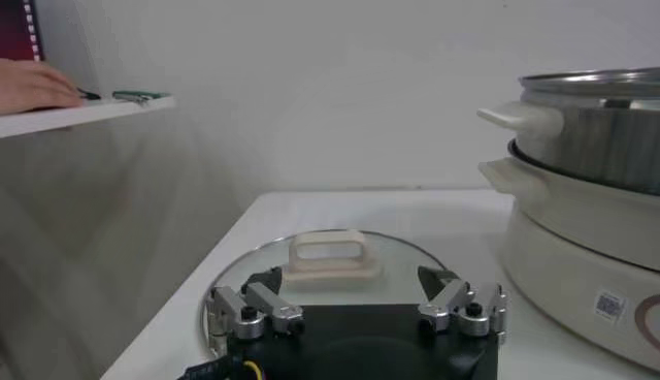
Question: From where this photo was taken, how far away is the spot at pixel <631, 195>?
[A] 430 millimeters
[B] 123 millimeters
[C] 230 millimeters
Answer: [C] 230 millimeters

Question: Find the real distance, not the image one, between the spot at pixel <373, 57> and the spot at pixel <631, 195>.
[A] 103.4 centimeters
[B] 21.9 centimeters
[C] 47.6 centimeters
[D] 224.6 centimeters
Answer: [C] 47.6 centimeters

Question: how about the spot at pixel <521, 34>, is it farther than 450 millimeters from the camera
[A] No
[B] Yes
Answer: [B] Yes

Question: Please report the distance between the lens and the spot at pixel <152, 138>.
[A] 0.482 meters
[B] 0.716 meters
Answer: [B] 0.716 meters

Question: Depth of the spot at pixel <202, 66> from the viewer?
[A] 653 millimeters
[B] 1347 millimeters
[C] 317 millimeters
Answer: [A] 653 millimeters

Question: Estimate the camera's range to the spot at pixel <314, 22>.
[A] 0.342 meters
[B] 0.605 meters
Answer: [B] 0.605 meters

